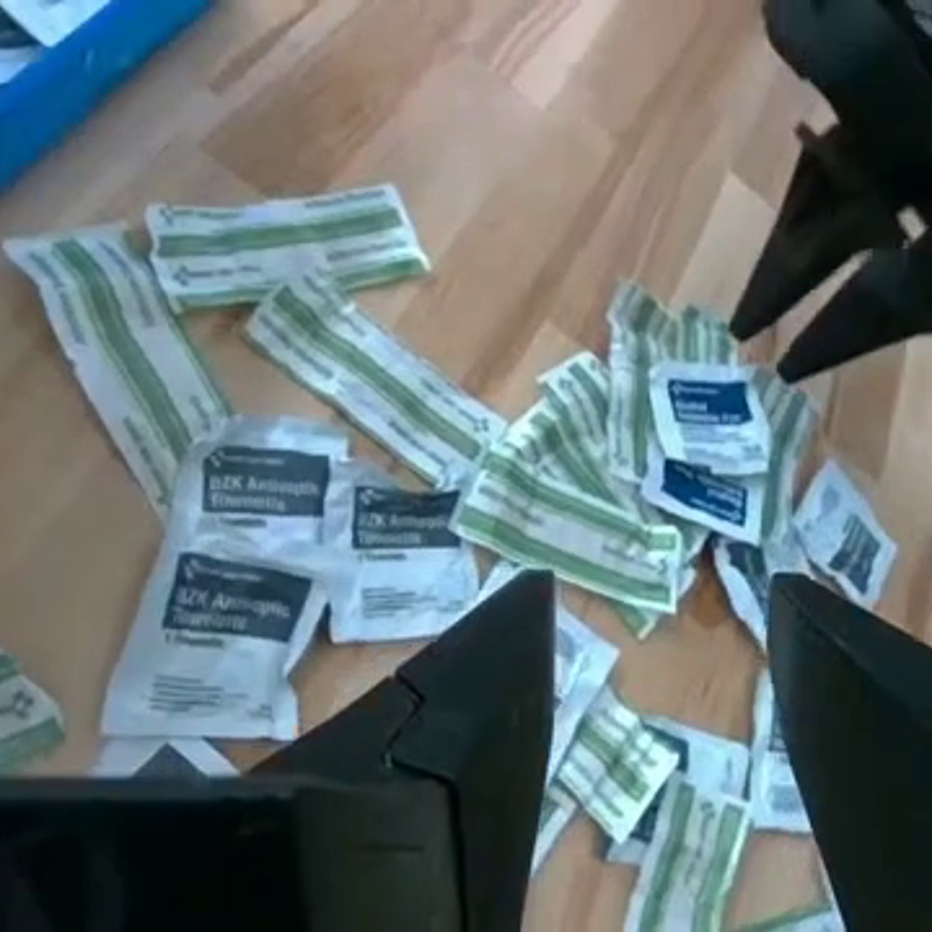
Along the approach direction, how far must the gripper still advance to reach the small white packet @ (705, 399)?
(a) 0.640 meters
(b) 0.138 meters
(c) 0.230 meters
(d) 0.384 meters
c
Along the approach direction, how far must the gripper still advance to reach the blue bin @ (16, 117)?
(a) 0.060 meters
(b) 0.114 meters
b
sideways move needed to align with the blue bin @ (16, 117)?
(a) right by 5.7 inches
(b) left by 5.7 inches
b
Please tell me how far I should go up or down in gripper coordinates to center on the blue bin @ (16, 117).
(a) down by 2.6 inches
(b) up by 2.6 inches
b
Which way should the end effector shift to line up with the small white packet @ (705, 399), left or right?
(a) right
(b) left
a
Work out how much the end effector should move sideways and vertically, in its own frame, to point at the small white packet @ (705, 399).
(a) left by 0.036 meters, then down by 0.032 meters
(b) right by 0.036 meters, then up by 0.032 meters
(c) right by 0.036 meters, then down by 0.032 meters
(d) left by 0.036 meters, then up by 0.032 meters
c
